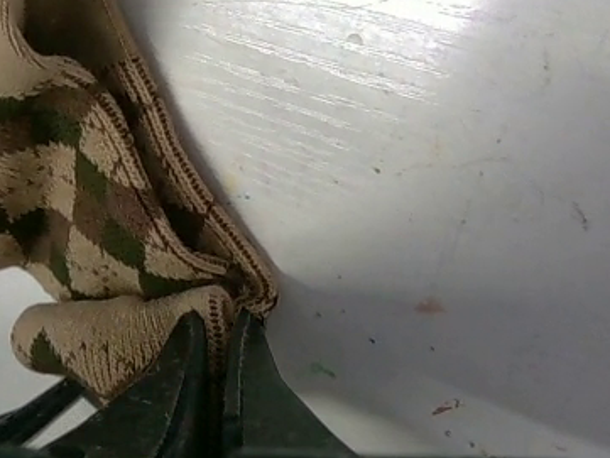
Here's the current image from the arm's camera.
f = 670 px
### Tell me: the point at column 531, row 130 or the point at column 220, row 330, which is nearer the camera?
The point at column 531, row 130.

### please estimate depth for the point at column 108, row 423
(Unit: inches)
3.3 inches.

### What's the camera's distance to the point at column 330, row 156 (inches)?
4.9 inches.

